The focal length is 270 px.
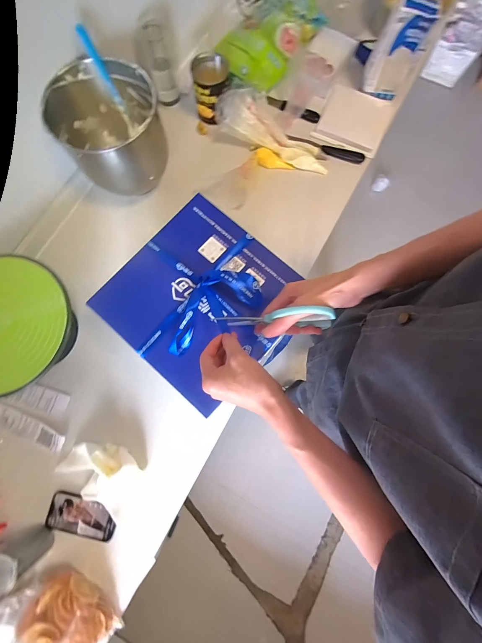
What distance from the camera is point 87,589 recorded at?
55.0 centimetres

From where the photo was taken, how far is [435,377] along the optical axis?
0.220m

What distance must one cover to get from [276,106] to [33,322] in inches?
33.68

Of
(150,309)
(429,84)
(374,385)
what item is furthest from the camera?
(429,84)

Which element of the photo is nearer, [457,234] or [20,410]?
[457,234]

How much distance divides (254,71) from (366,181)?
1.196m

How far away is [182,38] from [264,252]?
0.805 metres

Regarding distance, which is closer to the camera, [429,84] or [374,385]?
[374,385]

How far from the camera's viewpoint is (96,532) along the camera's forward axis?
57.5 centimetres

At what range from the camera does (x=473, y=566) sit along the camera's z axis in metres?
0.164

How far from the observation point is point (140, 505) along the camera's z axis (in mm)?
595

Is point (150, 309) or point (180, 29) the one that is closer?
point (150, 309)

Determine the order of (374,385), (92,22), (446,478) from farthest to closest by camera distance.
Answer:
(92,22), (374,385), (446,478)

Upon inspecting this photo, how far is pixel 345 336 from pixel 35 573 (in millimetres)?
792

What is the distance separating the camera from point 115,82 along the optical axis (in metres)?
0.595

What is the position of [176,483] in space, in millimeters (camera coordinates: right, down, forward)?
(-152, 382, 636)

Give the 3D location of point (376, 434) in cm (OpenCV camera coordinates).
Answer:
(13.8, 11.6, 27.5)

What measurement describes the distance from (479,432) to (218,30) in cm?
125.2

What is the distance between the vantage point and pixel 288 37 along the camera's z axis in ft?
2.500

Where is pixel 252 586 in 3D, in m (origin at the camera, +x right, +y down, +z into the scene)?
(0.051, 1.217, 1.236)

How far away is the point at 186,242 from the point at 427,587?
52.9cm

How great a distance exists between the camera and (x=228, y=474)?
1.223 m

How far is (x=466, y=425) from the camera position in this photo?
0.605 ft
